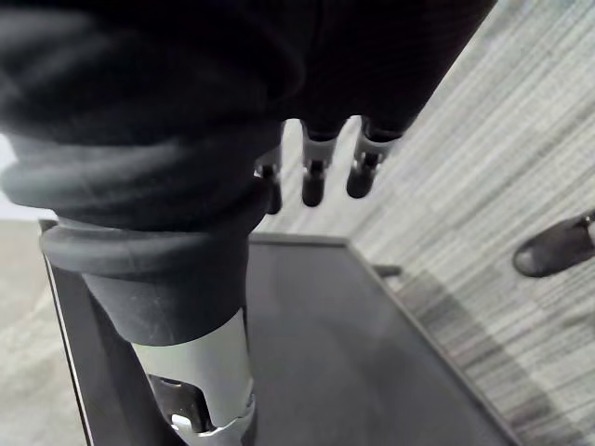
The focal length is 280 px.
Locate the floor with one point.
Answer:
(482, 159)

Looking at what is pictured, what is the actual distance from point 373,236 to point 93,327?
24.97 inches

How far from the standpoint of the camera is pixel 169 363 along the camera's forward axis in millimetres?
77

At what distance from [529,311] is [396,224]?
29.1 cm

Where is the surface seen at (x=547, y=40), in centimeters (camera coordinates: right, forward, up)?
(44.5, 48.0, 33.5)

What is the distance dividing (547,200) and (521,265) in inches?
4.76

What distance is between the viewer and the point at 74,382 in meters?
0.145

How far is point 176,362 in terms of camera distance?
77 millimetres

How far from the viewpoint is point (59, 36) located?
0.111 feet

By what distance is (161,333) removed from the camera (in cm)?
7.0

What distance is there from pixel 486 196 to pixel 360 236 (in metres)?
0.282

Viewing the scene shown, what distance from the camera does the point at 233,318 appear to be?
0.080 m

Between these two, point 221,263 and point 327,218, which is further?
point 327,218

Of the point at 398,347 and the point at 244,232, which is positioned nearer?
the point at 244,232

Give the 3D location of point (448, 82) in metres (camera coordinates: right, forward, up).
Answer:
(0.328, 0.589, 0.314)

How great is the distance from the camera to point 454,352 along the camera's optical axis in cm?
58.9

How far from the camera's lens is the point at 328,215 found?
0.797m

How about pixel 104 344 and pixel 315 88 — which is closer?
pixel 315 88
